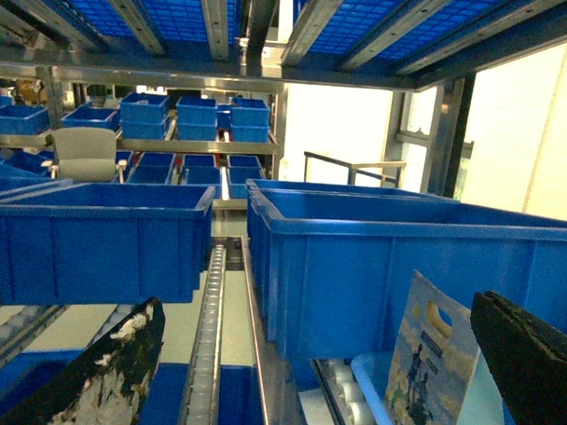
Along the viewing direction, how far away is the spot at (x=60, y=9), in millimeters? Say it as you would aloud.
=> Six hundred seventy-seven millimetres.
Along the viewing direction, how far away is the spot at (x=472, y=39), in millimeters? Say it as you would aloud.
=> Seven hundred eleven millimetres.
Along the viewing direction, how far away is the spot at (x=434, y=198), in millimeters? Say it as you would aloud.
=> Eight hundred twenty-three millimetres.
Along the viewing direction, how far away is the spot at (x=217, y=299), in millimeters? Say it as you would aloud.
=> Six hundred eighty-nine millimetres.
Along the viewing direction, how far away is the spot at (x=449, y=390), in millimeters? Say it as you would aloud.
=> Two hundred seventy-eight millimetres.
Along the viewing direction, how far away is the spot at (x=420, y=291), in millimeters? Say it as you would aloud.
=> Three hundred forty-eight millimetres.
